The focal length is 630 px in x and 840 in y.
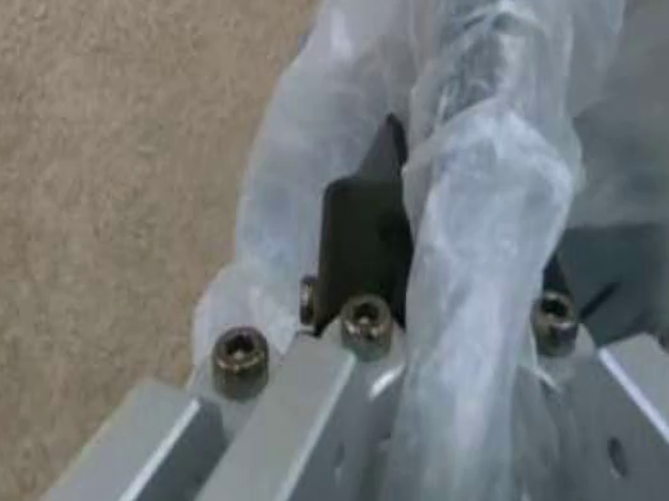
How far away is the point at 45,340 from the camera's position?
35.0 centimetres

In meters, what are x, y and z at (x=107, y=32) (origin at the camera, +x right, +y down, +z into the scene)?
(-0.134, -0.097, 0.366)

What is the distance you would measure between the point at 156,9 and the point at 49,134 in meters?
0.082

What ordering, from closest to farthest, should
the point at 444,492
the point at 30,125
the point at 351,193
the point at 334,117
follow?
the point at 444,492 < the point at 351,193 < the point at 334,117 < the point at 30,125

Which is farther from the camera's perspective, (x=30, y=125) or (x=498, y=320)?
(x=30, y=125)

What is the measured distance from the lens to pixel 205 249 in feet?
1.186

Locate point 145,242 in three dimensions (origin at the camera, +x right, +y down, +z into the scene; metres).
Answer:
(-0.107, -0.004, 0.358)

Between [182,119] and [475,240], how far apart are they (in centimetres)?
29.1

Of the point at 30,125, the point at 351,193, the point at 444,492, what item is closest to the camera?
the point at 444,492

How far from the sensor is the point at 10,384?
347mm

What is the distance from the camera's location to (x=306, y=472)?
3.05 inches

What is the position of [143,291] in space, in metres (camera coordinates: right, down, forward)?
(-0.107, 0.016, 0.356)

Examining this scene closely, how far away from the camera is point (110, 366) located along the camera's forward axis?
0.351 m

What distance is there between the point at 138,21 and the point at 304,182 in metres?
0.256

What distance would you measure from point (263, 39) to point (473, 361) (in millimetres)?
301

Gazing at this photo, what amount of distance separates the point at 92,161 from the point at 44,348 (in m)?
0.081

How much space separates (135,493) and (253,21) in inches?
12.67

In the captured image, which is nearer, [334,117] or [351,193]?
[351,193]

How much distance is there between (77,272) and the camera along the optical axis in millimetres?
354

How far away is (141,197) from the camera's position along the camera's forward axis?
35.9 cm

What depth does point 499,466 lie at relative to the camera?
3.79 inches

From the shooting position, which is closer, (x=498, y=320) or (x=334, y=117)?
(x=498, y=320)

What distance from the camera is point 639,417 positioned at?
0.262ft
